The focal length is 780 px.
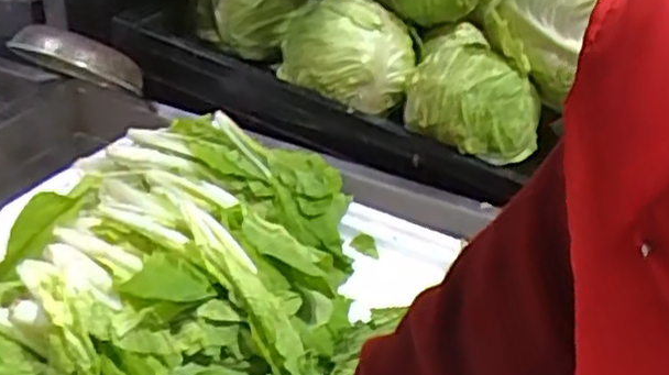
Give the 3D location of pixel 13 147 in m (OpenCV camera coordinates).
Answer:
(-0.445, -0.055, 1.088)

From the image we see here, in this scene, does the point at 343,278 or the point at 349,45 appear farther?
the point at 349,45

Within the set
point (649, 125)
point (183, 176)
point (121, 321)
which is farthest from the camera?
point (183, 176)

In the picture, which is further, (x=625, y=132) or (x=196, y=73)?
(x=196, y=73)

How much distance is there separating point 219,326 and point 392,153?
15.10 inches

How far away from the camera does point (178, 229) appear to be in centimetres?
71.2

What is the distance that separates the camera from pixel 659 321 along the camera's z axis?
18.5 cm

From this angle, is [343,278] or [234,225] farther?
[343,278]

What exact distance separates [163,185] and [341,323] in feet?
0.752

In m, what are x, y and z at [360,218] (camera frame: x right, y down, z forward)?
(0.030, 0.036, 0.918)

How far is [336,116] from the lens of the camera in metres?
0.992

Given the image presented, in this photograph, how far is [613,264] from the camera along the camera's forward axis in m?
0.192

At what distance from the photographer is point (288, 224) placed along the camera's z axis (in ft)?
2.719

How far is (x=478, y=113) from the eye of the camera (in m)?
0.953

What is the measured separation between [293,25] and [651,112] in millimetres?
982

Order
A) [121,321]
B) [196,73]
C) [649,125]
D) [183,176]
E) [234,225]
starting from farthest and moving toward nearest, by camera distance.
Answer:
1. [196,73]
2. [183,176]
3. [234,225]
4. [121,321]
5. [649,125]

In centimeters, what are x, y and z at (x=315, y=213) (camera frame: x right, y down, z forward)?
(-2.1, 2.9, 85.0)

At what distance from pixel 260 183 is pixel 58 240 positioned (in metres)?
0.221

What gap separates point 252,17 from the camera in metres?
1.154

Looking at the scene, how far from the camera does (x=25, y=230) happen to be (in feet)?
2.322

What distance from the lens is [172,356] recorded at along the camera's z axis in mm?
643

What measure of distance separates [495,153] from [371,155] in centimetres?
15.4

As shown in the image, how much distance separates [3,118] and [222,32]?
33.3 cm
